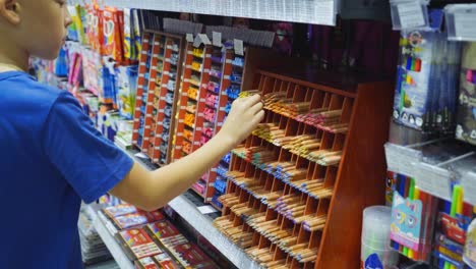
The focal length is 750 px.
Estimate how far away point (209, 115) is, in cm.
199.2
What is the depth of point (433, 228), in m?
1.341
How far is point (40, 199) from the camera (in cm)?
149.2
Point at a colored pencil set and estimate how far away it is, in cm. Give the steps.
Position in the image: (427, 82)
Edge pixels: (425, 130), (428, 32)
Apparent size = sqrt((428 - 425)**2 + (130 - 32)**2) = 98 px
Actual size ~ 17.0 cm
Depth = focal length * actual size / apparent size = 750 * 17.0 / 98 = 130.1 cm
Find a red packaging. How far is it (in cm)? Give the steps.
Position in the image: (113, 33)
Edge pixels: (112, 7), (117, 61)
Apparent size = sqrt((117 - 112)**2 + (61 - 7)**2) = 54 px
Actual size ~ 21.0 cm
Depth = focal length * actual size / apparent size = 750 * 21.0 / 54 = 291.7 cm
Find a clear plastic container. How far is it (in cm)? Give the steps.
Position in the image: (376, 225)
Edge pixels: (374, 245), (378, 206)
Apparent size = sqrt((378 - 374)**2 + (245 - 206)**2) = 39 px
Actual size ~ 7.7 cm
Depth = focal length * actual size / apparent size = 750 * 7.7 / 39 = 148.1 cm
